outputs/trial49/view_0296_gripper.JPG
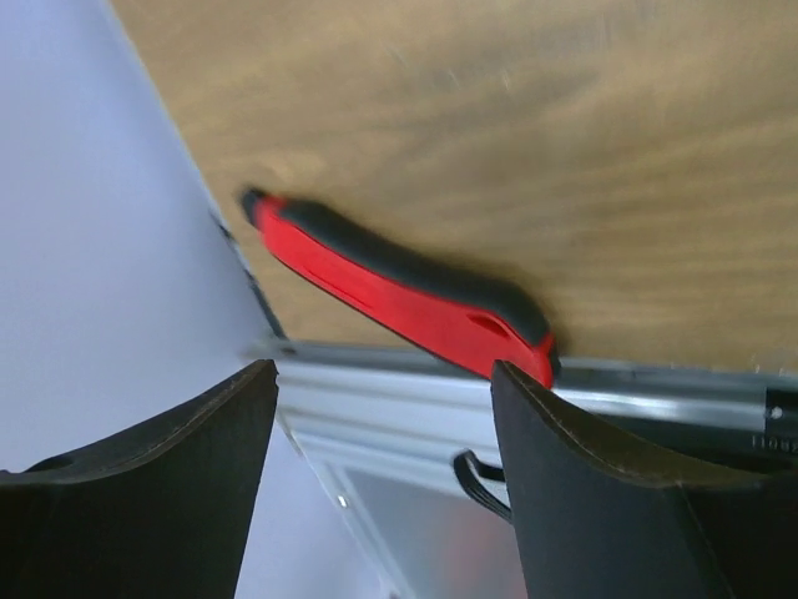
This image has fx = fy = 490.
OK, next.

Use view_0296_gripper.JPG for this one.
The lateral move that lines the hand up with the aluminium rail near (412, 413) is 1.2 centimeters to the right.
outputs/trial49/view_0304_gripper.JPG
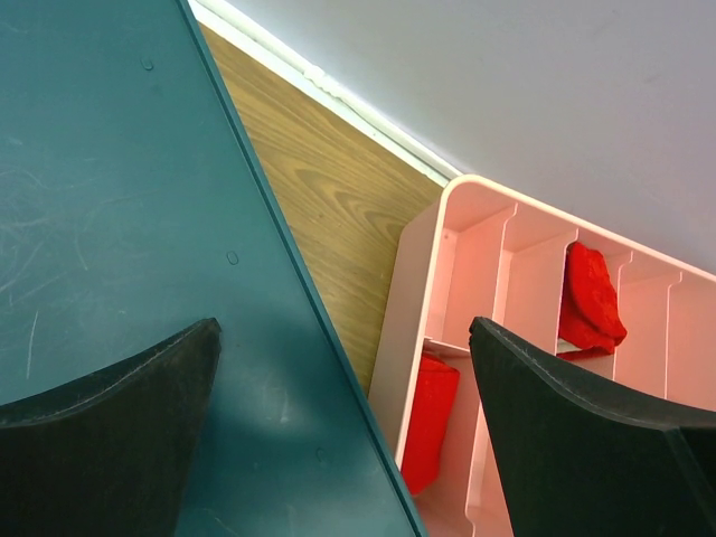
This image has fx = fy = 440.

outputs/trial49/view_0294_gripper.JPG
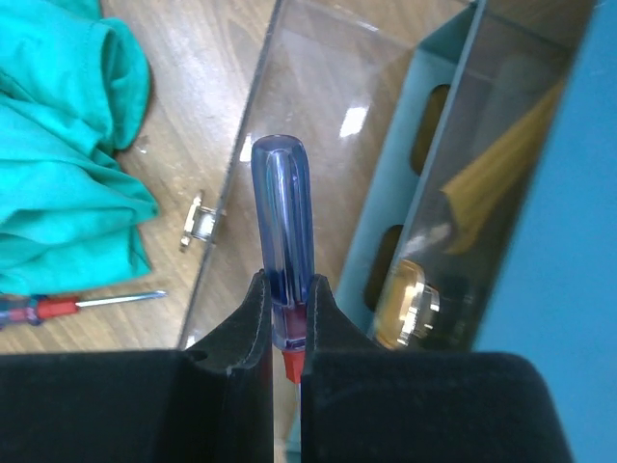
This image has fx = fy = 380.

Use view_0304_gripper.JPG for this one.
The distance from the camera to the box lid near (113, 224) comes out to 14.9 centimeters.
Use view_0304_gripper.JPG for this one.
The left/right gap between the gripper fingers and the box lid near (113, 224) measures 7.9 centimeters to the left.
